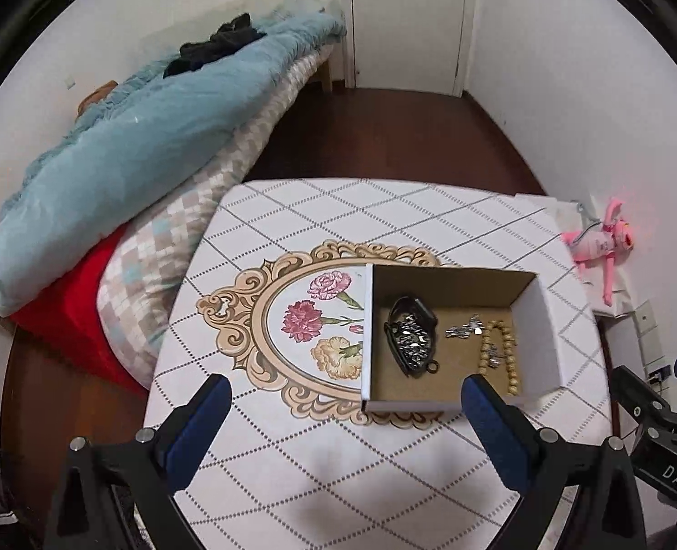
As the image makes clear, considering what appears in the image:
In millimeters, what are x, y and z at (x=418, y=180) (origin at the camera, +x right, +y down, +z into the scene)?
(341, -409, 1120)

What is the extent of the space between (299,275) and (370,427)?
0.608 ft

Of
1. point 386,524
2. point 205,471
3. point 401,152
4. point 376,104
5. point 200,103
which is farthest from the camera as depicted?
point 376,104

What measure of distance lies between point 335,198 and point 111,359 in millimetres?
436

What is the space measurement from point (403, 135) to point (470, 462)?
59.15 inches

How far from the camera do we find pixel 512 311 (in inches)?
10.74

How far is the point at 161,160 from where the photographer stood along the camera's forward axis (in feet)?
1.14

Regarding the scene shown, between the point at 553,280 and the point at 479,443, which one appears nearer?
the point at 479,443

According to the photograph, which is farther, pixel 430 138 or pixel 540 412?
pixel 430 138

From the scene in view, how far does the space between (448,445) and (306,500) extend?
0.14 meters

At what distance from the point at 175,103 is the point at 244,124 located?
0.698 feet

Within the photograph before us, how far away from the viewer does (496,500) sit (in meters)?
0.17

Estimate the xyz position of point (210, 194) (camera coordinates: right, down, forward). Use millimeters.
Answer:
(-224, -143, 441)

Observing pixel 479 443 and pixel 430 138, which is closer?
pixel 479 443

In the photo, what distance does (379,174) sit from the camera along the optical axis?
115.1 centimetres

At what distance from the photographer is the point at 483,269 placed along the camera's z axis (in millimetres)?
233

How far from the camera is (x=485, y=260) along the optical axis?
1.060 ft

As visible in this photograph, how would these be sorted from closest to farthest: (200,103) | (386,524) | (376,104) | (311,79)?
(386,524)
(200,103)
(376,104)
(311,79)

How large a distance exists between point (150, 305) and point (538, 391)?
0.47 meters

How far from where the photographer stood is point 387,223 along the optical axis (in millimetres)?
365

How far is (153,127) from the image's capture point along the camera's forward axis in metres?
0.33

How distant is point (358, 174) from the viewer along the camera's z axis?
45.53 inches

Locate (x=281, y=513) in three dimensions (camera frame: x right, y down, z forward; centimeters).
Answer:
(-5.4, 21.4, 17.9)
